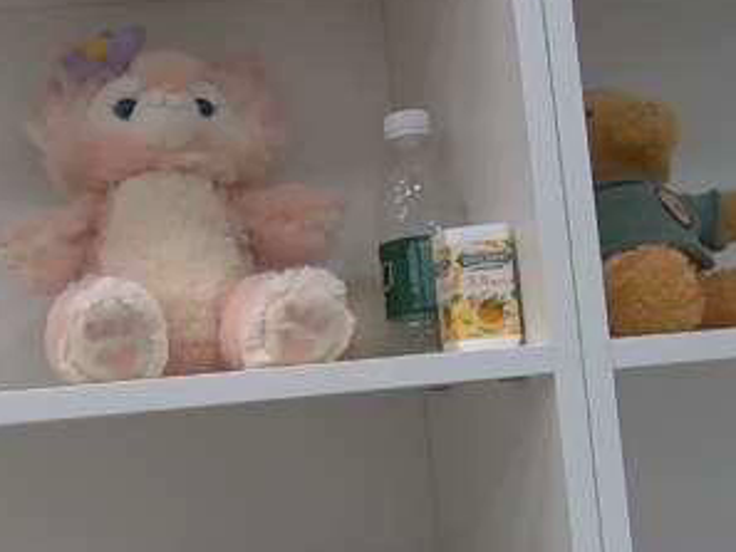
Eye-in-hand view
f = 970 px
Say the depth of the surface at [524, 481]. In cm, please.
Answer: 64.1 cm
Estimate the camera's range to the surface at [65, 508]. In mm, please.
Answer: 728 mm
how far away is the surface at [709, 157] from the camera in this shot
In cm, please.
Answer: 94.1 cm
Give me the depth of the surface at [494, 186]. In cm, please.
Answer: 66.4 cm
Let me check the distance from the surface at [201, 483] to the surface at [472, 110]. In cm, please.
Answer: 35.0 cm
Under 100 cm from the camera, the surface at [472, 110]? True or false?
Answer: True
